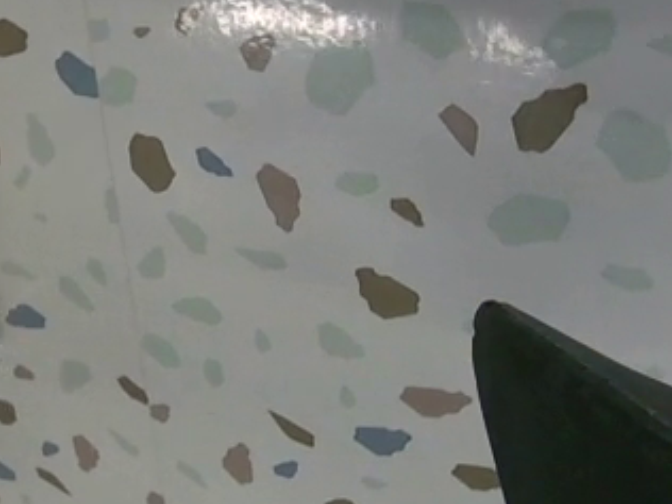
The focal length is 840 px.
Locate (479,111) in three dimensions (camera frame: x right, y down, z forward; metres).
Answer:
(0.033, -0.033, 0.202)

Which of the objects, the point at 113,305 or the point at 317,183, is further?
the point at 113,305

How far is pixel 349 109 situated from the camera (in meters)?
0.212

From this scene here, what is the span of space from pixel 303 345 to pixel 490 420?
122mm

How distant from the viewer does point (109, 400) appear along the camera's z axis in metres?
0.308

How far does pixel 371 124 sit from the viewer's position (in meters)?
0.212

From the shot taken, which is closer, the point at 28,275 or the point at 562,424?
the point at 562,424

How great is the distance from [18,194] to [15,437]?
0.417 feet

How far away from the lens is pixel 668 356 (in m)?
0.221

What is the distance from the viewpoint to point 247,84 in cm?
21.7

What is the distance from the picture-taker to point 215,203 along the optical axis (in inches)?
9.49

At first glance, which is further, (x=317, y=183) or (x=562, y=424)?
(x=317, y=183)

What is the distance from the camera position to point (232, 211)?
9.50 inches

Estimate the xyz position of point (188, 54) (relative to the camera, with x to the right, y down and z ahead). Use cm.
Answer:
(-3.9, -5.2, 21.7)

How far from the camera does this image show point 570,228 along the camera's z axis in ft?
0.690

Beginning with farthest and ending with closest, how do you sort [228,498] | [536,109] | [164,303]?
1. [228,498]
2. [164,303]
3. [536,109]

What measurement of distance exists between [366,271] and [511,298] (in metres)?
0.039

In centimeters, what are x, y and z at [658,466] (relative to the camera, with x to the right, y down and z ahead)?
(3.3, 2.2, 9.1)

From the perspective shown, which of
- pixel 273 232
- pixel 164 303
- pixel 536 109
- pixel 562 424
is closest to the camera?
pixel 562 424

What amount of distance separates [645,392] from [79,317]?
223mm

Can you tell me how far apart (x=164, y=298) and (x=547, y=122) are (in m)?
0.134

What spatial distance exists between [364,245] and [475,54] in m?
0.063

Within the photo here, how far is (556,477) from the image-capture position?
118 millimetres
